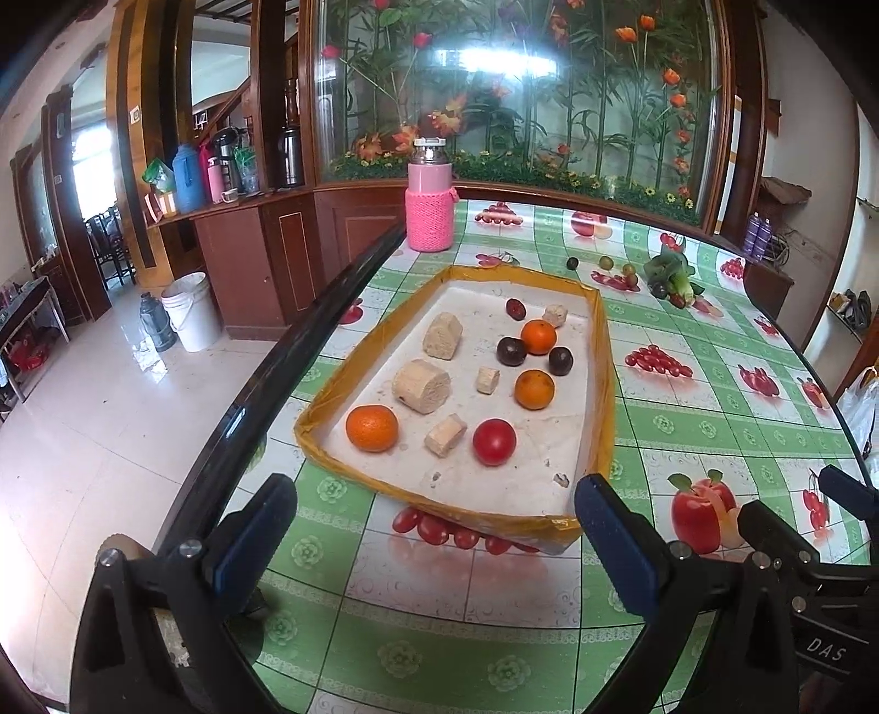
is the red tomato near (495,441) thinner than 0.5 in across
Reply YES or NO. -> NO
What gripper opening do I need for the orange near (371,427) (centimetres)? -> 3.6 cm
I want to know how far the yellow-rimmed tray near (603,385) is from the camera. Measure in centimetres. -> 23.1 cm
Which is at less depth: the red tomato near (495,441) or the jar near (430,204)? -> the red tomato
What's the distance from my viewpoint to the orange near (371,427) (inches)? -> 8.4 in
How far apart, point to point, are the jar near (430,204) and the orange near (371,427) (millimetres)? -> 385 mm
